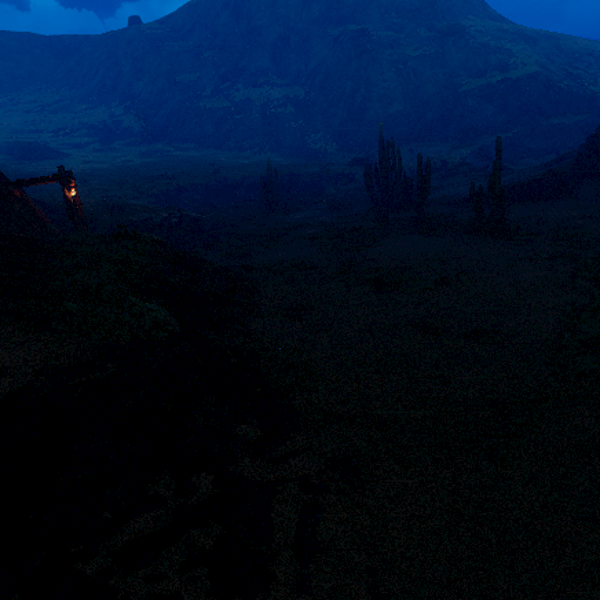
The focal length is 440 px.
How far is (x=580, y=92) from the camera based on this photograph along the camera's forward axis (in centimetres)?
5646

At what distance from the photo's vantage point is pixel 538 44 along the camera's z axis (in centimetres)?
7361

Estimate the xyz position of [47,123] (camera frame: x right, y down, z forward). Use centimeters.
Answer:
(-4566, -3186, 8000)

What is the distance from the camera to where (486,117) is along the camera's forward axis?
56.1m

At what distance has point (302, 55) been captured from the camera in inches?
3246

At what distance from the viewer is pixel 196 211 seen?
121 feet

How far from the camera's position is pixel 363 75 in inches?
2646

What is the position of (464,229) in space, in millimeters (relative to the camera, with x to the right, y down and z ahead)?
(7775, -3343, 21505)

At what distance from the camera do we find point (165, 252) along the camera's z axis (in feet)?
41.7

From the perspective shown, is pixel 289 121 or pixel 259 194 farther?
pixel 289 121

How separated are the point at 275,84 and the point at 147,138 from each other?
2441cm

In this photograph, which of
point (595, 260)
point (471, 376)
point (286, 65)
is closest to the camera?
point (471, 376)

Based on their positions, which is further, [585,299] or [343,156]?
[343,156]

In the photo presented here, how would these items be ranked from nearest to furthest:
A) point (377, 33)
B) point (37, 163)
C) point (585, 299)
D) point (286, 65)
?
point (585, 299) < point (37, 163) < point (377, 33) < point (286, 65)

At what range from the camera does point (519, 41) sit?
242 feet

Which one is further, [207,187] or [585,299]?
[207,187]

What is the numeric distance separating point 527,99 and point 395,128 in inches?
611

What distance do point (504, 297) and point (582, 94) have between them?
57.7 m

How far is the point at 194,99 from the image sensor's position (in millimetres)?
76442

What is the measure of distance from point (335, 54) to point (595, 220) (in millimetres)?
66389

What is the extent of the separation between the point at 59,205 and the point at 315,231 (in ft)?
52.2

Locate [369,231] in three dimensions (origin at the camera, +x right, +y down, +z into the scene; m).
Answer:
(3.70, -3.64, 24.14)

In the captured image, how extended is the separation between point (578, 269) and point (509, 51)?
67465 millimetres
